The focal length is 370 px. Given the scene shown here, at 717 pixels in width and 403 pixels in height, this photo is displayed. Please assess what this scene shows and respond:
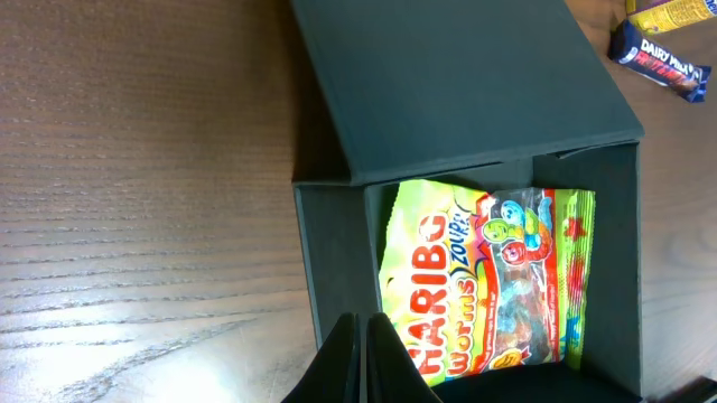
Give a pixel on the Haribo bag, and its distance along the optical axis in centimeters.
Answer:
(483, 280), 24.4 centimeters

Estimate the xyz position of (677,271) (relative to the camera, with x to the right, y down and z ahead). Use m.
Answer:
(0.371, 0.082, 0.422)

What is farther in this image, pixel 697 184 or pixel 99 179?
pixel 697 184

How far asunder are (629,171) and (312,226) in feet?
0.66

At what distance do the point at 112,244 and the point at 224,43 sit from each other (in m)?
0.11

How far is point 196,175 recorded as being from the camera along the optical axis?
183mm

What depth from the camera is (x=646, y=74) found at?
0.35 m

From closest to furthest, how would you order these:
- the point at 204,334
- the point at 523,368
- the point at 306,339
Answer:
1. the point at 204,334
2. the point at 306,339
3. the point at 523,368

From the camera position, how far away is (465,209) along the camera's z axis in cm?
24.3

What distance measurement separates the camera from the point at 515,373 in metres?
0.27

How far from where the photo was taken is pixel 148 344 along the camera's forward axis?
17.8cm

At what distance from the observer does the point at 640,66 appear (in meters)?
0.34

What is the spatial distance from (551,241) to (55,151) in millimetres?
305

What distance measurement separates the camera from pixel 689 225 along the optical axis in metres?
0.43

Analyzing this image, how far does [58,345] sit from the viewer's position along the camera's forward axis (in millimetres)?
161

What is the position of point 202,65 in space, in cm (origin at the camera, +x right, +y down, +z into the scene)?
(-7.9, -6.8, 18.0)

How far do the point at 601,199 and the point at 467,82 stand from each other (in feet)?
0.47

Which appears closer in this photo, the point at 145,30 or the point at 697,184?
the point at 145,30
